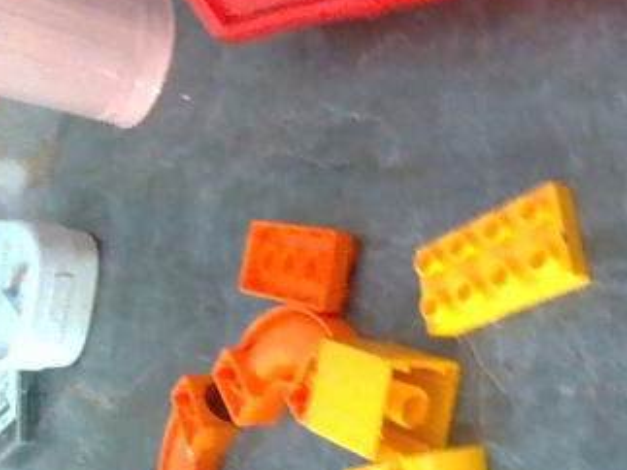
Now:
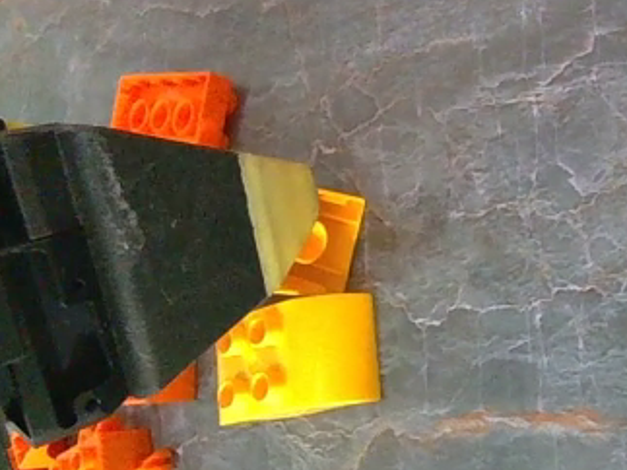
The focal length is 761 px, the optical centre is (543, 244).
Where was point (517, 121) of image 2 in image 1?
[624, 309]
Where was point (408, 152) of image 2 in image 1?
[521, 324]
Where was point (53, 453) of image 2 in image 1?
out of view
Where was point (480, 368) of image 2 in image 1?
out of view
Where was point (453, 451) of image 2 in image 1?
out of view
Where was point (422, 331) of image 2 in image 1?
out of view
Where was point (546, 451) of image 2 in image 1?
out of view
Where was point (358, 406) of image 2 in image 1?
out of view
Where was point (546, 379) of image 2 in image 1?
out of view
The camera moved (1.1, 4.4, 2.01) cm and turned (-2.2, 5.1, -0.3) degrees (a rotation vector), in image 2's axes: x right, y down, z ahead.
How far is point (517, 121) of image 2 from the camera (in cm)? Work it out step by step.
Same point in image 1: (624, 309)
Lens distortion: small
Without the rotation = (624, 309) rotated by (2.2, -5.1, 0.3) degrees = (556, 280)
Parallax in y = 280 - 121 = 159 px
Pixels from centre = 280 - 244 = 36 px
Depth = (focal length * move down - pixels from centre * move ahead) / parallax = (761 * 4.4 - 36 * 2.01) / 159 = (3348.4 - 72.36) / 159 = 3276.04 / 159 = 20.6 cm
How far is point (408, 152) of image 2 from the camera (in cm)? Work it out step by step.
Same point in image 1: (521, 324)
Lens distortion: small
Without the rotation = (521, 324) rotated by (2.2, -5.1, 0.3) degrees = (453, 295)
Parallax in y = 295 - 152 = 143 px
Pixels from centre = 295 - 244 = 51 px
Depth = (focal length * move down - pixels from centre * move ahead) / parallax = (761 * 4.4 - 51 * 2.01) / 143 = (3348.4 - 102.51) / 143 = 3245.89 / 143 = 22.7 cm
